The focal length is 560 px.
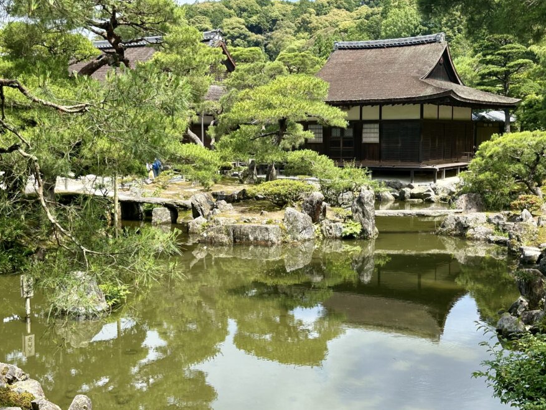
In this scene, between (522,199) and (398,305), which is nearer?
(398,305)

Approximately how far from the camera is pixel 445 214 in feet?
53.0

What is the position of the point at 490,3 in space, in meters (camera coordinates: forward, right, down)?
(8.79, 3.44, -3.18)

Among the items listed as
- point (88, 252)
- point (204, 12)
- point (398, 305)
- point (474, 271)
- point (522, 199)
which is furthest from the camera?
point (204, 12)

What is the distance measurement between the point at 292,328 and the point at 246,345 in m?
0.87

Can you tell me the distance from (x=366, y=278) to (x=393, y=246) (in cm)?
288

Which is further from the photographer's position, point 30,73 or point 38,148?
point 30,73

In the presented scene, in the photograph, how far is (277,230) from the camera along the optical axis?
43.5 ft

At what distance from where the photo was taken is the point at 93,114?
3.83 metres

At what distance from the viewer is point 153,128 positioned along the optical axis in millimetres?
3913

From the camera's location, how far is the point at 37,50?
9375 mm

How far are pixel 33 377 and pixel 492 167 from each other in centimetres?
1259

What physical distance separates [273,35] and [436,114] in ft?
165

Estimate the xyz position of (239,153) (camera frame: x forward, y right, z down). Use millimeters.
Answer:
(15601, -930, -1424)

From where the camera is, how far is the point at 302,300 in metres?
9.31

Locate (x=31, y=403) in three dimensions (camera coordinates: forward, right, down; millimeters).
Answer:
(5188, -2198, 1805)

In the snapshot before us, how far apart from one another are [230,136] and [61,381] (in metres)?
10.5

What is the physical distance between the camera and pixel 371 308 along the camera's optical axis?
8762 mm

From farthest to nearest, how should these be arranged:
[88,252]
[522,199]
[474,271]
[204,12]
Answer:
[204,12] → [522,199] → [474,271] → [88,252]

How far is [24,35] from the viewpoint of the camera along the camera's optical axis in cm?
544

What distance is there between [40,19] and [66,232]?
70.7 inches

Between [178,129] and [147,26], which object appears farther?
[147,26]

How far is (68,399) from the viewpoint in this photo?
5.88 meters
